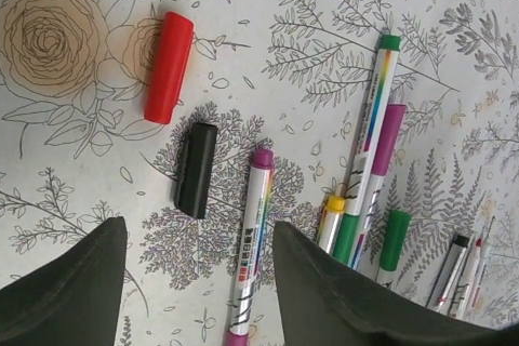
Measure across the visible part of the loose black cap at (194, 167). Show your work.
Real span: about 4.1 cm
Edge pixels: (187, 215), (201, 122)
Span in pixels = sqrt((201 - 187)^2 + (215 - 122)^2) = 94 px
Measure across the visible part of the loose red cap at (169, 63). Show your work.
Real span: about 4.1 cm
Edge pixels: (154, 123), (181, 16)
Span in pixels = sqrt((181 - 154)^2 + (123 - 16)^2) = 110 px
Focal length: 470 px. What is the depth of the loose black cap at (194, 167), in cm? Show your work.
Depth = focal length * real span / span in pixels = 470 * 4.1 / 94 = 20.5 cm
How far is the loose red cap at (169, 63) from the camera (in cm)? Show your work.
Depth = focal length * real span / span in pixels = 470 * 4.1 / 110 = 17.5 cm
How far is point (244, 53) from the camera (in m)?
0.204
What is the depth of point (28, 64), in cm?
15.9
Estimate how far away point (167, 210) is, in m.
0.207
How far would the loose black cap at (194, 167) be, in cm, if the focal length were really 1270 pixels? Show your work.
Depth = focal length * real span / span in pixels = 1270 * 4.1 / 94 = 55.4 cm
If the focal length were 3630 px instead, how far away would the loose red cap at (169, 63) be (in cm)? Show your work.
Depth = focal length * real span / span in pixels = 3630 * 4.1 / 110 = 135.3 cm
